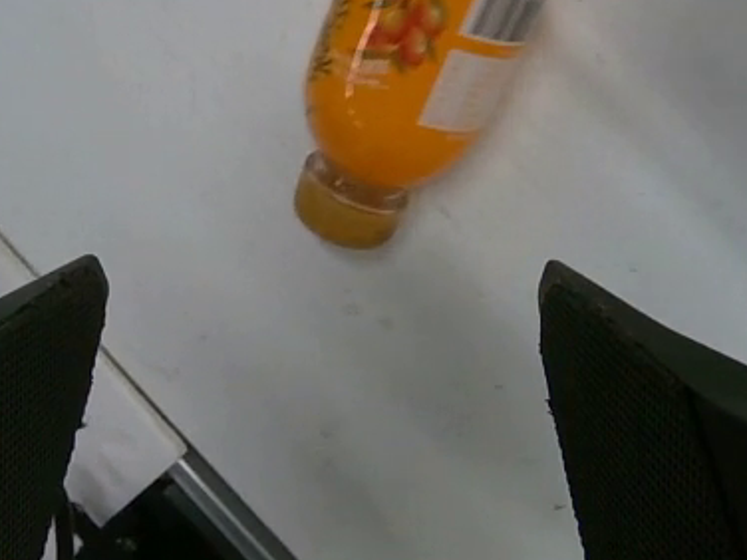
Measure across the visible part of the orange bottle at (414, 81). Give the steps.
True size ~ 6.1 cm
Edge pixels: (316, 42), (491, 112)
Size in pixels = sqrt((491 - 316)**2 + (112 - 42)**2) = 188 px
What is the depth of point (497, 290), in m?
0.305
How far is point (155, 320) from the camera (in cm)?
34.4
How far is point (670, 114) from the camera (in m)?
0.281
